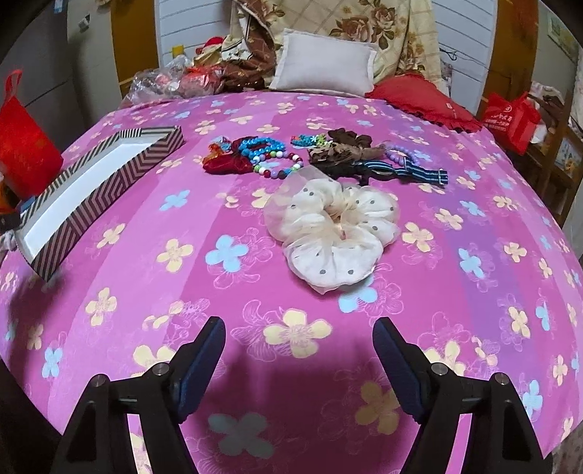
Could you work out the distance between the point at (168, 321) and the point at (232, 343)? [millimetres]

57 mm

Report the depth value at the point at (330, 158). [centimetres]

29.7 cm

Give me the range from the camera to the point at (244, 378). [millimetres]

135 mm

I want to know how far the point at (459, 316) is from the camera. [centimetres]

16.2 cm

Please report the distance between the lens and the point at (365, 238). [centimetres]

18.3 cm

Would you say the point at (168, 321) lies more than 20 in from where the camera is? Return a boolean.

False

